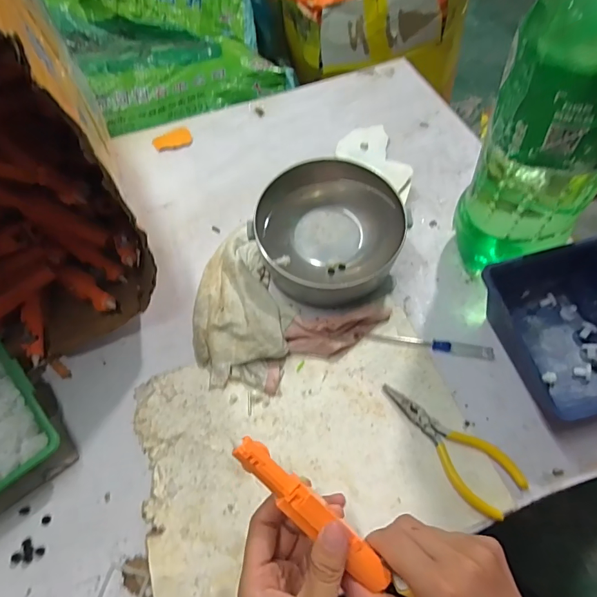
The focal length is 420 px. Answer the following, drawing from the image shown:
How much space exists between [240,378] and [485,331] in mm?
239

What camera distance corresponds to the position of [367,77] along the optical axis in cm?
61.6

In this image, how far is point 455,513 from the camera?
1.063 ft

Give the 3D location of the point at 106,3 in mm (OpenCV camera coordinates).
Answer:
(-353, -543, 771)

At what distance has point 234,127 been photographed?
58.3 centimetres

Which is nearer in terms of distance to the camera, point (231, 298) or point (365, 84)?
point (231, 298)

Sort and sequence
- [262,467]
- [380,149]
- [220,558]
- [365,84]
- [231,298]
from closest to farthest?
[262,467], [220,558], [231,298], [380,149], [365,84]

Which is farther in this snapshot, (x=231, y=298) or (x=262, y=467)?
(x=231, y=298)

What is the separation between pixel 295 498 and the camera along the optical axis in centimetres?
24.6

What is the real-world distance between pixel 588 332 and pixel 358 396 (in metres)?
0.223

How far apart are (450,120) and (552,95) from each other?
31.7 cm

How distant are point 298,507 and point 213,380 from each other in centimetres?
17.2

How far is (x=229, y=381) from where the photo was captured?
1.282 ft

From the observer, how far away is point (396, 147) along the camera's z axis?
21.38 inches

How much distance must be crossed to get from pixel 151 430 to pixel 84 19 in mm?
798

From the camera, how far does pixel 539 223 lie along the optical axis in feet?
1.126

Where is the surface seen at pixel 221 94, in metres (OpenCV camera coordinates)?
(-0.118, -0.313, 0.642)

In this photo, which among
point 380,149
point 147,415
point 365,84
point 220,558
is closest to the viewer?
point 220,558

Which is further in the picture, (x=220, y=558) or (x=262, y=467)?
(x=220, y=558)

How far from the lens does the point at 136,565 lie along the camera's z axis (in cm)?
31.7

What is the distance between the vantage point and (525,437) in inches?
13.90

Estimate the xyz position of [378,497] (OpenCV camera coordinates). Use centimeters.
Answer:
(6.4, 15.9, 33.4)

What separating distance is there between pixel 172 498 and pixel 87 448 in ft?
0.302
